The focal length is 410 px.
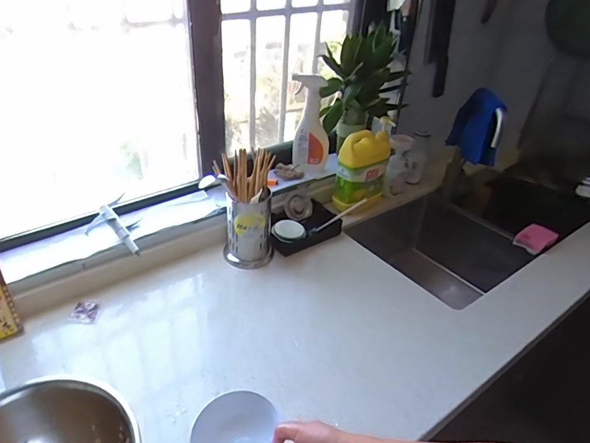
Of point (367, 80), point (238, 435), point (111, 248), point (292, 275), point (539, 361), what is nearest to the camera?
point (238, 435)

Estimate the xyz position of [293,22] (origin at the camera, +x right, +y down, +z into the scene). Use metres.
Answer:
(-0.007, -0.557, 1.159)

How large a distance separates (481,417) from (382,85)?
3.284 ft

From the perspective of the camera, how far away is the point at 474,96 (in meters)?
1.19

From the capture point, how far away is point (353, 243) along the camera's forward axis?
1049 millimetres

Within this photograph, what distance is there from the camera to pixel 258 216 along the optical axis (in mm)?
883

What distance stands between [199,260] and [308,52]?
71.6 centimetres

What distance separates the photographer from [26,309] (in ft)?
2.54

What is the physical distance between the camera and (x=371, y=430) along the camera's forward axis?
668 mm

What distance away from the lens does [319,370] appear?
75.5cm

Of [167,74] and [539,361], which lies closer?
[167,74]

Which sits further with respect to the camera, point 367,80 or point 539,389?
point 539,389

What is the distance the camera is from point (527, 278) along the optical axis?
3.316ft

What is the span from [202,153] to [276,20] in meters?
0.42

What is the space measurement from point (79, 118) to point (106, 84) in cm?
11.9

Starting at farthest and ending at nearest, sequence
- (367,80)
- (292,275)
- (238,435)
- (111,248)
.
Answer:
(367,80), (292,275), (111,248), (238,435)

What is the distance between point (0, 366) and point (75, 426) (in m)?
0.22

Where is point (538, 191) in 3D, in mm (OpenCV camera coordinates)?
(731, -91, 1320)

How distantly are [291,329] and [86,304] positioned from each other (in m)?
0.41

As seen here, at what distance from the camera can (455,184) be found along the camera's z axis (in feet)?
4.66

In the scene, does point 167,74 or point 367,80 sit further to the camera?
point 367,80

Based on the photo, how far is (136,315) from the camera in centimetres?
129.9

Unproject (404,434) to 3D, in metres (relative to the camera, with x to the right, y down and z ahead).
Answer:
(0.169, 0.334, 0.666)
